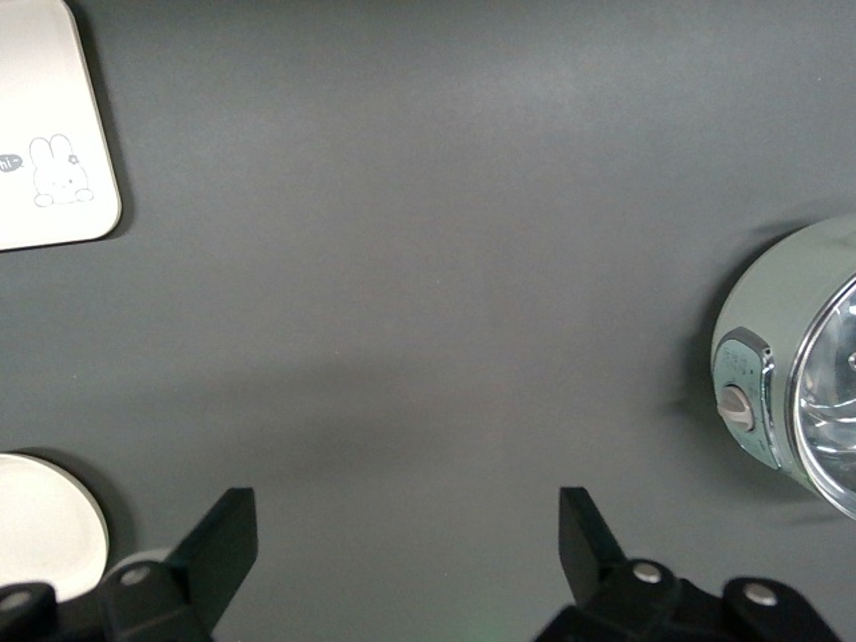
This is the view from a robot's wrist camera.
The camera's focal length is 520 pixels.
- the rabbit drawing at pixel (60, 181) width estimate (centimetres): 4.7
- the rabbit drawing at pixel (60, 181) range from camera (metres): 0.493
